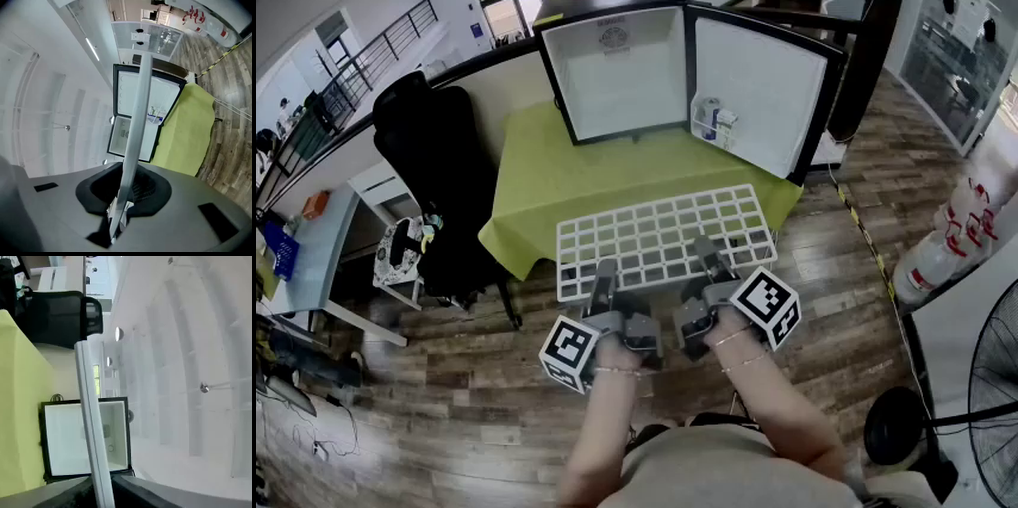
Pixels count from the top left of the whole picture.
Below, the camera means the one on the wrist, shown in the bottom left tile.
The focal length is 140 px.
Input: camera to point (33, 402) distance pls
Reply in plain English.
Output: About 22.3 inches from the camera.
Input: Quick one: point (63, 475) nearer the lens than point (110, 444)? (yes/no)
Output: yes
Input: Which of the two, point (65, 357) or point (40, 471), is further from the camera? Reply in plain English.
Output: It's point (65, 357).
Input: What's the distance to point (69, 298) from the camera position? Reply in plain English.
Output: The camera is 40.0 inches from point (69, 298).
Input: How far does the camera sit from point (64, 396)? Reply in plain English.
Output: About 39.4 inches.
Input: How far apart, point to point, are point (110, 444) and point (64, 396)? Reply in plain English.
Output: I get 20.1 inches.
